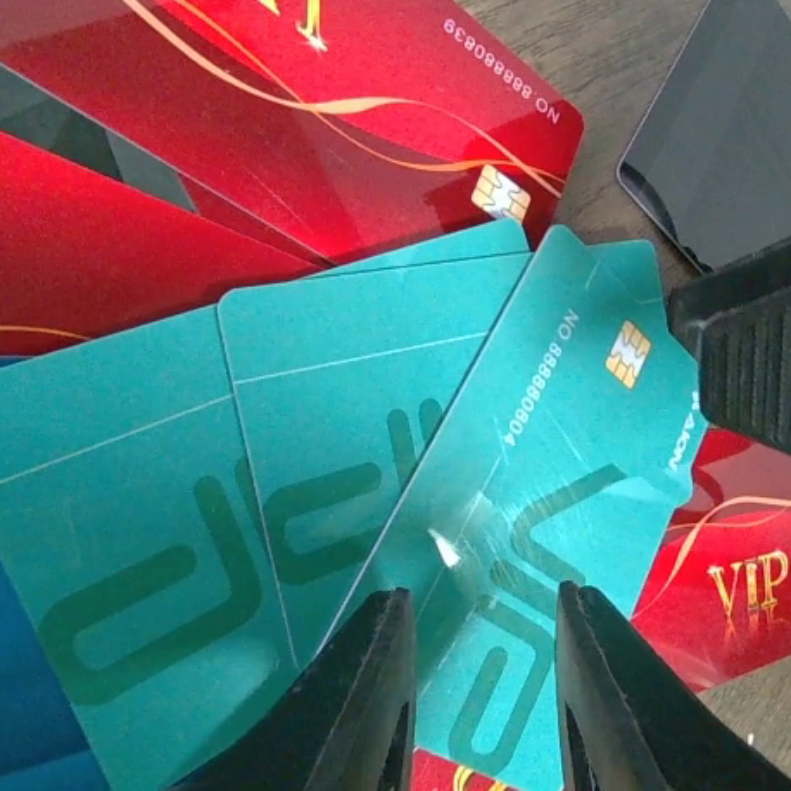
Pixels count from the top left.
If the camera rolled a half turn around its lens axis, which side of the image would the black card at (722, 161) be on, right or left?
left

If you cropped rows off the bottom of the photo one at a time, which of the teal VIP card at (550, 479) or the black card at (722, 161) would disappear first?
the teal VIP card

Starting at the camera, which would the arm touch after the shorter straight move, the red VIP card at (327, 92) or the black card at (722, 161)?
the red VIP card

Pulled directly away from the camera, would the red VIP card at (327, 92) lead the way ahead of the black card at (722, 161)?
no

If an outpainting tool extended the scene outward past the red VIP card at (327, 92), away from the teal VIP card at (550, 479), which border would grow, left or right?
left

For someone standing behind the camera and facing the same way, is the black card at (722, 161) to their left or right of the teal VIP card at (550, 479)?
right

